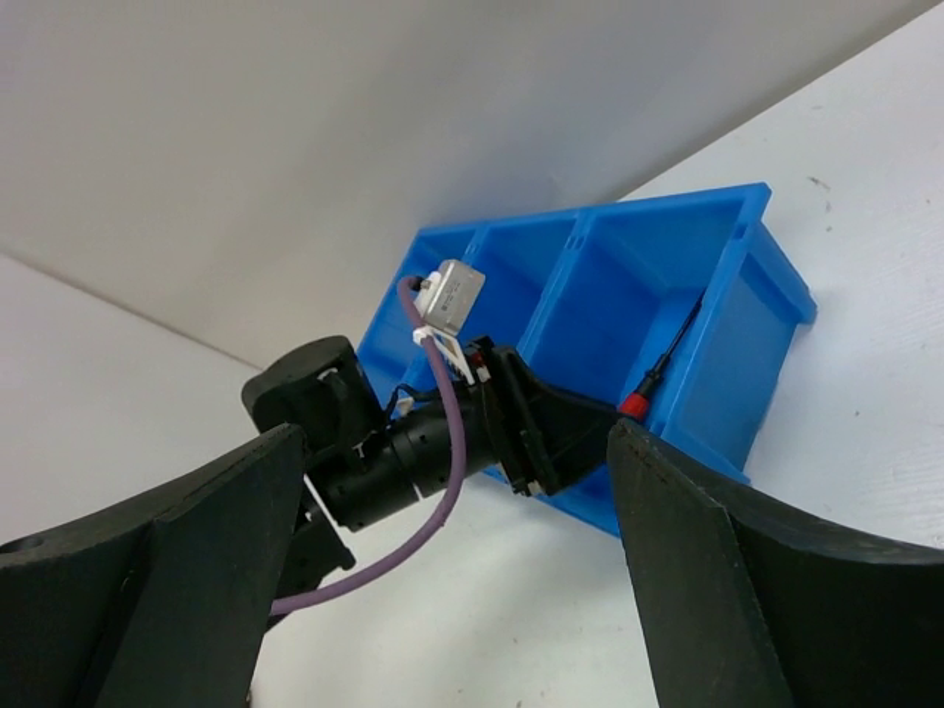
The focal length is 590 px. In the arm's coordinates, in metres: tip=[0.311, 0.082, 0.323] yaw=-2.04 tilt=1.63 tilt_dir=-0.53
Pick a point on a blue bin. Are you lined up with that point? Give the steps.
Blue bin: at (592, 288)
Spot straight below the gripper: (882, 676)
Error right in the image ≈ -0.056 m
Error up in the image ≈ 0.281 m
Image right, in the arm's axes = (cos(yaw), sin(yaw)) = (cos(-2.04), sin(-2.04)) = (-0.452, -0.892)
Image up, in the arm's axes = (-sin(yaw), cos(yaw)) = (0.892, -0.452)
Move = error right × image right + error up × image up = -0.056 × (-0.452, -0.892) + 0.281 × (0.892, -0.452) = (0.276, -0.077) m
Goal = tip + move = (0.311, 0.082) + (0.276, -0.077) = (0.587, 0.005) m
Distance to move = √(0.276² + (-0.077)²) = 0.287 m
Lined up (within 0.02 m)? 0.287 ≥ 0.02, so no
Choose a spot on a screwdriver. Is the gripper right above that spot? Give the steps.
Screwdriver: at (646, 384)
Spot straight below the gripper: (882, 676)
Error right in the image ≈ -0.065 m
Error up in the image ≈ 0.226 m
Image right, in the arm's axes = (cos(yaw), sin(yaw)) = (cos(-2.04), sin(-2.04)) = (-0.452, -0.892)
Image up, in the arm's axes = (-sin(yaw), cos(yaw)) = (0.892, -0.452)
Move = error right × image right + error up × image up = -0.065 × (-0.452, -0.892) + 0.226 × (0.892, -0.452) = (0.231, -0.044) m
Goal = tip + move = (0.311, 0.082) + (0.231, -0.044) = (0.542, 0.038) m
Distance to move = √(0.231² + (-0.044)²) = 0.235 m
Lined up (within 0.02 m)? 0.235 ≥ 0.02, so no
